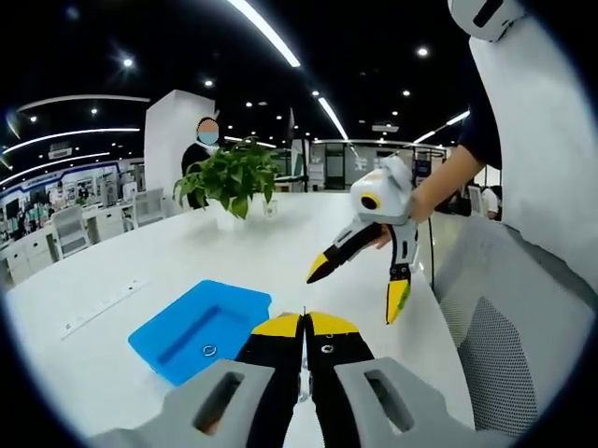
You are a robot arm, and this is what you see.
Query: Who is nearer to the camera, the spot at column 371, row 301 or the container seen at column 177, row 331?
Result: Looks like the container seen at column 177, row 331.
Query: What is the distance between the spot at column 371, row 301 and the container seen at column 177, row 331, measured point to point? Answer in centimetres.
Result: ~30.2 centimetres
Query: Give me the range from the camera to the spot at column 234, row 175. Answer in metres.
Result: Roughly 0.561 metres from the viewpoint.
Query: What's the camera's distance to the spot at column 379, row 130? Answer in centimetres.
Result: 495.5 centimetres or so.
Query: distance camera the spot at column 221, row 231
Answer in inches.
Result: I'd estimate 27.9 inches.
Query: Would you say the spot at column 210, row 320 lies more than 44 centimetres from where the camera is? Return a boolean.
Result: false
